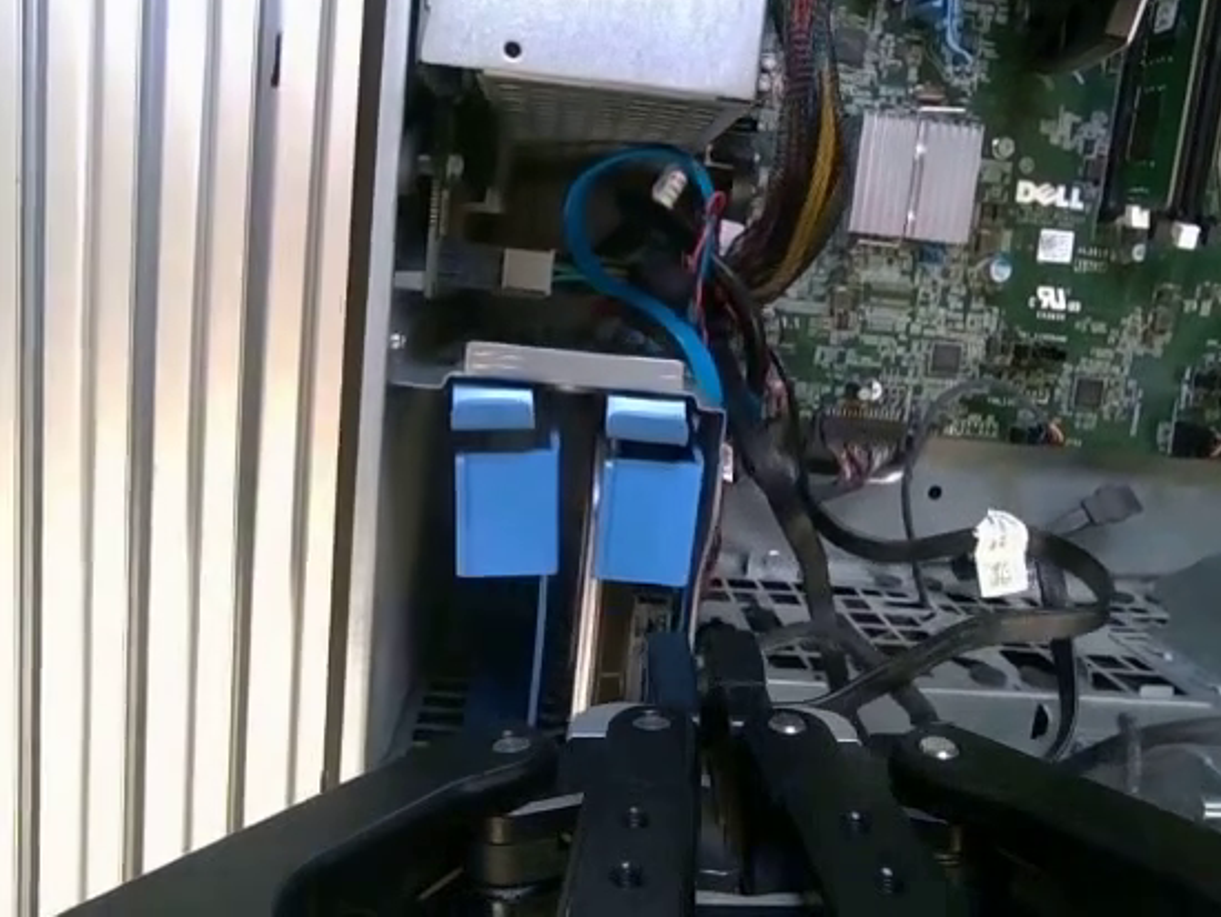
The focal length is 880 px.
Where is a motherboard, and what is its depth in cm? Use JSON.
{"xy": [1102, 278], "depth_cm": 32.4}
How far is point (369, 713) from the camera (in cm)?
17.6
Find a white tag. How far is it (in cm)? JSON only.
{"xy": [1004, 538], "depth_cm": 20.9}
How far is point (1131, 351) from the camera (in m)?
0.330
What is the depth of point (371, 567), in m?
0.170
